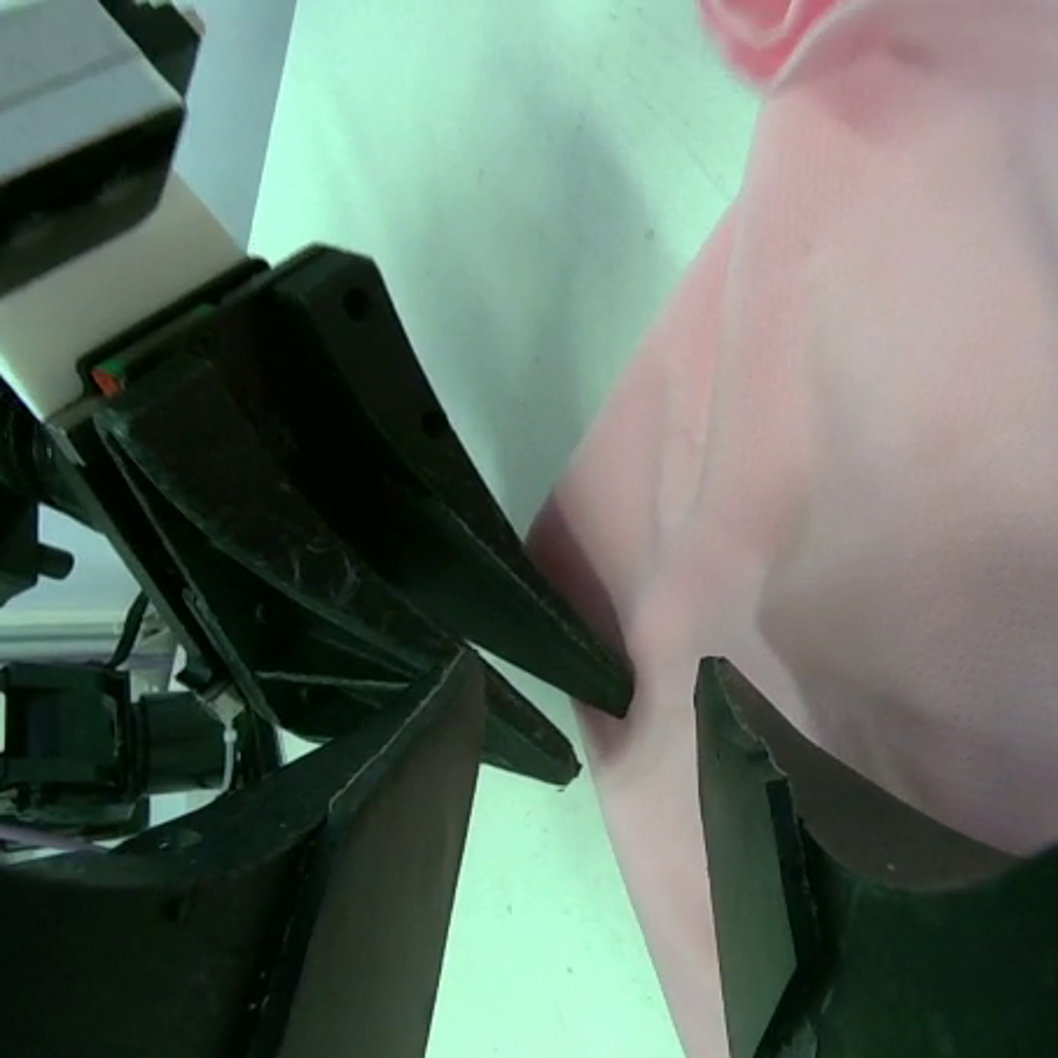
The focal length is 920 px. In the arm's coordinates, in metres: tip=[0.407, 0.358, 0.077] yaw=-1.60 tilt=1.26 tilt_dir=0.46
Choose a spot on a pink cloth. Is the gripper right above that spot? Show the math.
Pink cloth: at (1003, 468)
Spot straight below the gripper: (809, 678)
Offset right in the picture ≈ 0.043 m
Offset up in the picture ≈ 0.034 m
Picture right, in the arm's axes = (cos(yaw), sin(yaw)) = (cos(-1.60), sin(-1.60)) = (-0.029, -1.000)
Picture up, in the arm's axes = (-sin(yaw), cos(yaw)) = (1.000, -0.029)
Move = offset right * picture right + offset up * picture up = 0.043 * (-0.029, -1.000) + 0.034 * (1.000, -0.029) = (0.033, -0.044) m
Goal = tip + move = (0.407, 0.358) + (0.033, -0.044) = (0.440, 0.314) m
Distance to move = sqrt(0.033^2 + (-0.044)^2) = 0.055 m
Lined up (within 0.02 m)? 0.055 >= 0.02, so no
